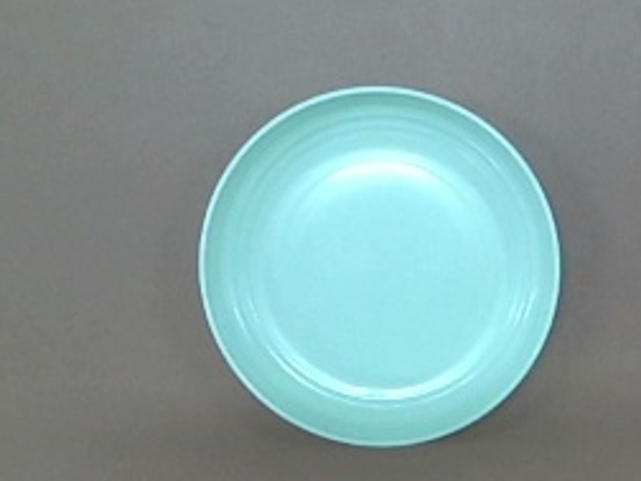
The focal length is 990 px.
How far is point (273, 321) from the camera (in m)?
0.561
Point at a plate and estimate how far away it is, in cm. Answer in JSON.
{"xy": [380, 237], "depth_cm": 55.6}
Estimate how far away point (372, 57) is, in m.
0.543
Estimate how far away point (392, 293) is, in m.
0.561
